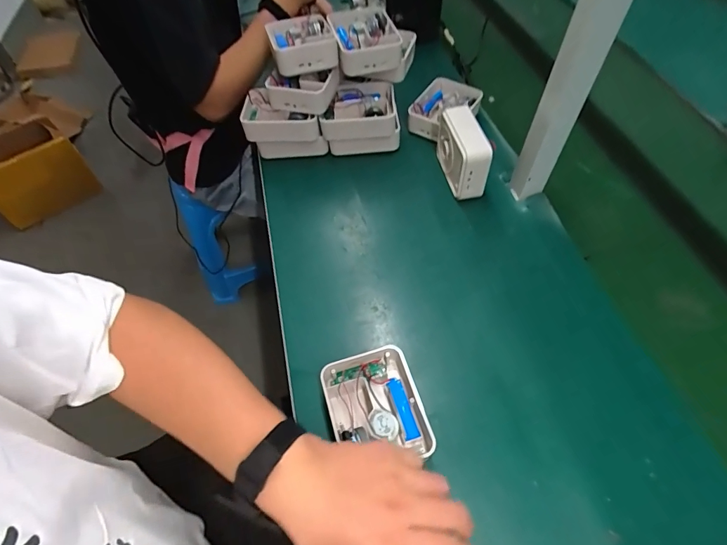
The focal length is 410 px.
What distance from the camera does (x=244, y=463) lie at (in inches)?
12.79

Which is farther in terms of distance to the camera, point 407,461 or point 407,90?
point 407,90

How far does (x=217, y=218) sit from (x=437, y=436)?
2.866ft

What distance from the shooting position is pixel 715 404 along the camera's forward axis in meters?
0.487

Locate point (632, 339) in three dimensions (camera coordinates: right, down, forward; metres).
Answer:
(0.347, 0.086, 0.525)

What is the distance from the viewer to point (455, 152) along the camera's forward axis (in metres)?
0.639

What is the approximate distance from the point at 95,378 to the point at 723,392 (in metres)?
0.677

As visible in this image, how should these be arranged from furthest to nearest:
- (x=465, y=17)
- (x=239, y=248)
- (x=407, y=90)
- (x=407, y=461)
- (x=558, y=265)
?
(x=239, y=248) → (x=465, y=17) → (x=407, y=90) → (x=558, y=265) → (x=407, y=461)

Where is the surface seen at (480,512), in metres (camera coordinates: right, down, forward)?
(0.123, 0.252, 0.428)

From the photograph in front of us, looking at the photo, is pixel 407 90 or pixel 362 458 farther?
pixel 407 90

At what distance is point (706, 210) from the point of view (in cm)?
74.7

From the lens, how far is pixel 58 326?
324mm

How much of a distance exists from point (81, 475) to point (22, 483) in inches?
2.43

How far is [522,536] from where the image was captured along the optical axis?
16.29 inches

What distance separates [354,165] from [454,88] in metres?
0.242

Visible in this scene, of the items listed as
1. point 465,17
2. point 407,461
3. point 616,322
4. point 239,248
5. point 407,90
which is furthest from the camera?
point 239,248

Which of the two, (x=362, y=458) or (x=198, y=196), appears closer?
(x=362, y=458)

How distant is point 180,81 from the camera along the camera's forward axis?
2.850ft

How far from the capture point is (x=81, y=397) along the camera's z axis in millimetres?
353

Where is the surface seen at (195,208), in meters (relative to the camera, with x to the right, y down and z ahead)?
(-0.455, -0.172, 1.104)

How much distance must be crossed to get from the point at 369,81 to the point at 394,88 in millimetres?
52

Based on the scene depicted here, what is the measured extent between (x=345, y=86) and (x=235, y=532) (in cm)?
70.2

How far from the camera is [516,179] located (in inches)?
25.70
